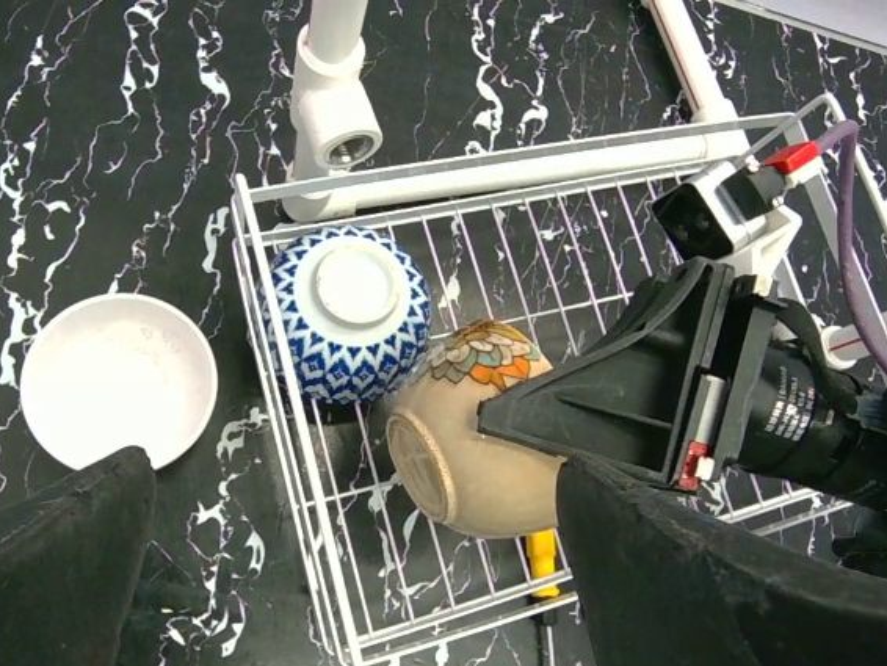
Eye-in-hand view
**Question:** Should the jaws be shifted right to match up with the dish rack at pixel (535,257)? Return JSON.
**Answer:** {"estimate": true}

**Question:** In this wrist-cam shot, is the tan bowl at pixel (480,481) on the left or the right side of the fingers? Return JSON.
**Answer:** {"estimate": "right"}

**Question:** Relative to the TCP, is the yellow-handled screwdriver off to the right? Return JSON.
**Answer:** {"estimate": true}

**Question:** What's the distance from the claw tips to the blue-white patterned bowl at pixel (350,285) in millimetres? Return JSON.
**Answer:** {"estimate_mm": 246}

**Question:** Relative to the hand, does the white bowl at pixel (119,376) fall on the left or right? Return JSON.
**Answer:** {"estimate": "left"}

